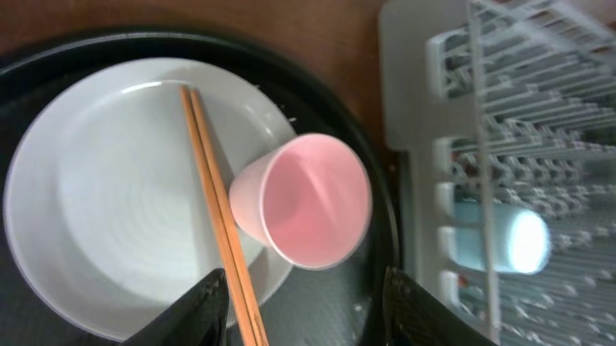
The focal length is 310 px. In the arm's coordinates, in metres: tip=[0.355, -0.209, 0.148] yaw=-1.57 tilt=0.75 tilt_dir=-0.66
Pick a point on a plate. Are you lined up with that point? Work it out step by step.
Plate: at (97, 193)
Spot straight below the gripper: (199, 239)
Error right in the image ≈ -0.066 m
Error up in the image ≈ 0.031 m
Image right, in the arm's axes = (cos(yaw), sin(yaw)) = (cos(-1.57), sin(-1.57)) = (0.001, -1.000)
Image up, in the arm's axes = (-sin(yaw), cos(yaw)) = (1.000, 0.001)
Move = error right * image right + error up * image up = -0.066 * (0.001, -1.000) + 0.031 * (1.000, 0.001) = (0.031, 0.066) m
Goal = tip + move = (0.355, -0.209) + (0.031, 0.066) = (0.386, -0.143) m
Distance to move = sqrt(0.031^2 + 0.066^2) = 0.073 m
Lined up (within 0.02 m)? 0.073 >= 0.02, so no
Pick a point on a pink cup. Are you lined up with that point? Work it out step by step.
Pink cup: at (308, 201)
Spot straight below the gripper: (199, 239)
Error right in the image ≈ 0.058 m
Error up in the image ≈ 0.029 m
Image right, in the arm's axes = (cos(yaw), sin(yaw)) = (cos(-1.57), sin(-1.57)) = (0.001, -1.000)
Image up, in the arm's axes = (-sin(yaw), cos(yaw)) = (1.000, 0.001)
Move = error right * image right + error up * image up = 0.058 * (0.001, -1.000) + 0.029 * (1.000, 0.001) = (0.029, -0.058) m
Goal = tip + move = (0.355, -0.209) + (0.029, -0.058) = (0.384, -0.267) m
Distance to move = sqrt(0.029^2 + (-0.058)^2) = 0.065 m
Lined up (within 0.02 m)? 0.065 >= 0.02, so no
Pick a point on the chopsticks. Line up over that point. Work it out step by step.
Chopsticks: at (217, 216)
Spot straight below the gripper: (199, 239)
Error right in the image ≈ 0.008 m
Error up in the image ≈ 0.017 m
Image right, in the arm's axes = (cos(yaw), sin(yaw)) = (cos(-1.57), sin(-1.57)) = (0.001, -1.000)
Image up, in the arm's axes = (-sin(yaw), cos(yaw)) = (1.000, 0.001)
Move = error right * image right + error up * image up = 0.008 * (0.001, -1.000) + 0.017 * (1.000, 0.001) = (0.017, -0.008) m
Goal = tip + move = (0.355, -0.209) + (0.017, -0.008) = (0.372, -0.217) m
Distance to move = sqrt(0.017^2 + (-0.008)^2) = 0.019 m
Lined up to begin with (within 0.02 m)? 0.019 < 0.02, so yes
